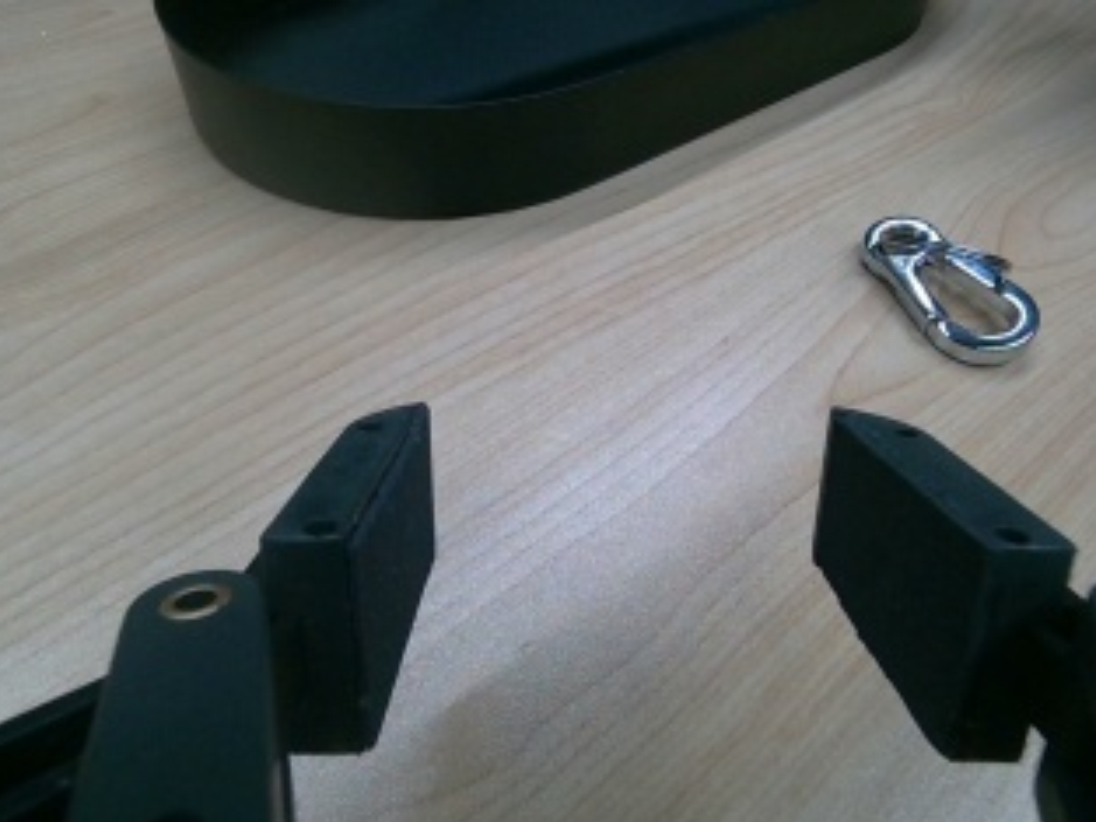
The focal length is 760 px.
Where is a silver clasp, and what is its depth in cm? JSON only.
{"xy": [912, 257], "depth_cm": 18.3}
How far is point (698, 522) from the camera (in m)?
0.14
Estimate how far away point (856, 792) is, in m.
0.11
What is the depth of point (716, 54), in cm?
21.3
